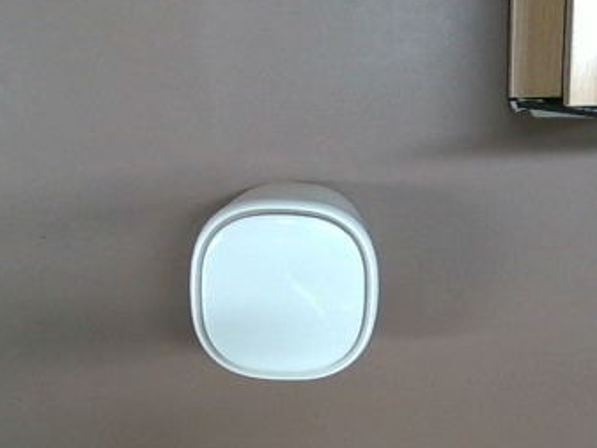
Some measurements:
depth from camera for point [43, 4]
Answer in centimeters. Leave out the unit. 58.9
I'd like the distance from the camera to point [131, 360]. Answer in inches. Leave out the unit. 25.4
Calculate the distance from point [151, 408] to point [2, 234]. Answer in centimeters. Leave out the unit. 21.0
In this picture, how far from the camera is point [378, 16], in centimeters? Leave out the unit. 57.3
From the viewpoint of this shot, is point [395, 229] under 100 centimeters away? Yes.
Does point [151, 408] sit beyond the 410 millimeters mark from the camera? Yes.
